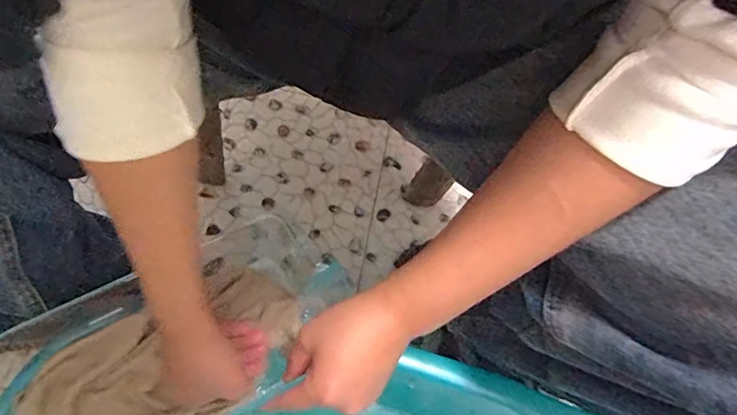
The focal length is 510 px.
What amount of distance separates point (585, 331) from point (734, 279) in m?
0.091

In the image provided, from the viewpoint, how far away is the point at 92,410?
38.2cm

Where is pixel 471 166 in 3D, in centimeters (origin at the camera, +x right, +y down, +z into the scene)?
(6.9, -2.7, 38.1)

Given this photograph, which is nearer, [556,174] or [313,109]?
[556,174]

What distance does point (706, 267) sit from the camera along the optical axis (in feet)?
0.906

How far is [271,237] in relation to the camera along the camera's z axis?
69.5 centimetres

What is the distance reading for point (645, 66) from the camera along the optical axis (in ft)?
0.859

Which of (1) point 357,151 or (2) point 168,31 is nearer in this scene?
(2) point 168,31

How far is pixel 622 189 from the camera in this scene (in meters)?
0.284

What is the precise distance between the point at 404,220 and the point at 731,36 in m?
0.521

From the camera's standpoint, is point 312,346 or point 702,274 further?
point 312,346

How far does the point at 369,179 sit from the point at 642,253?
490 millimetres

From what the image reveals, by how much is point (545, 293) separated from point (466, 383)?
14.3 cm

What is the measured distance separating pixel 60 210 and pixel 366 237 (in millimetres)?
452

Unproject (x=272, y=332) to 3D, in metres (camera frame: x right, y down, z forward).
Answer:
(-0.085, 0.109, 0.432)

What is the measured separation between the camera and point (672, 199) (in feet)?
0.966

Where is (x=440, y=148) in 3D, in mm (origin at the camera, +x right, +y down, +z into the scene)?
(48, -41, 386)

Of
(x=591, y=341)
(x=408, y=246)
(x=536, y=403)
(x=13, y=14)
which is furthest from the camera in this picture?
(x=408, y=246)

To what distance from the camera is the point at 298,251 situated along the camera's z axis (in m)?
0.690

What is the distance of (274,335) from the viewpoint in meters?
0.431

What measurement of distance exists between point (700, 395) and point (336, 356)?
0.192 metres

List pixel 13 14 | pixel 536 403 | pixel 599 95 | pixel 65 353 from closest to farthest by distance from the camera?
pixel 13 14 < pixel 599 95 < pixel 65 353 < pixel 536 403

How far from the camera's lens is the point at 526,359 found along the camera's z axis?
45.1 centimetres
